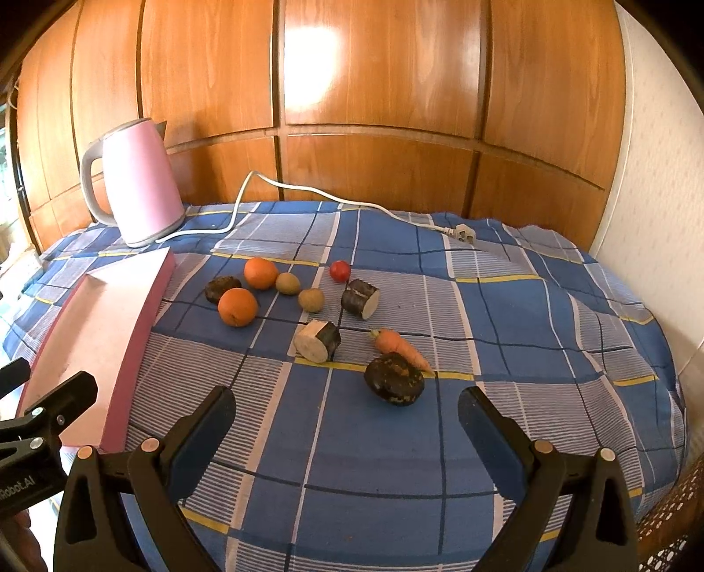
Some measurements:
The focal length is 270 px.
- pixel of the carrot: 398,346
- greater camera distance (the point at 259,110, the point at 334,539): the point at 259,110
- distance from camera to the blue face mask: can't see any blue face mask
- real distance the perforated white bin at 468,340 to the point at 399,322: not in view
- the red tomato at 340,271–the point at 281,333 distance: 4.0 inches
